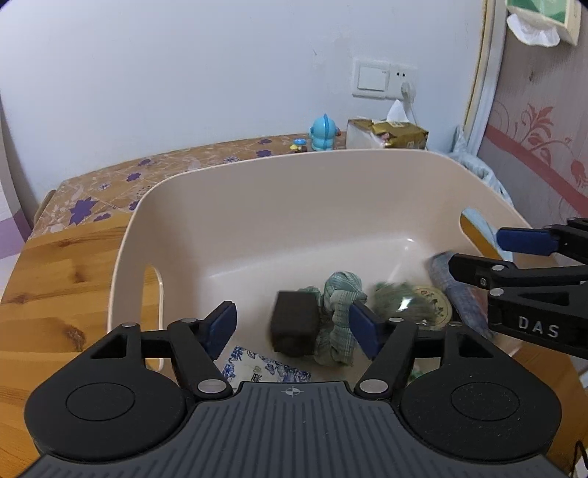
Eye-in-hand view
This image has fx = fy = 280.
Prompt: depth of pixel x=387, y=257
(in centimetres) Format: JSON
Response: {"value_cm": 30.0}

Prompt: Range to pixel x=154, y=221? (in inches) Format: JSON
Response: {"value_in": 7.6}

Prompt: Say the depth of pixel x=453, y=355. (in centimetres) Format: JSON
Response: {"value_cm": 6.8}

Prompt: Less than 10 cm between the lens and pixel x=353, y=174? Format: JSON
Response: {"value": false}

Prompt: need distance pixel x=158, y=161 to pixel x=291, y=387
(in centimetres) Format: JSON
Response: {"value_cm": 52.7}

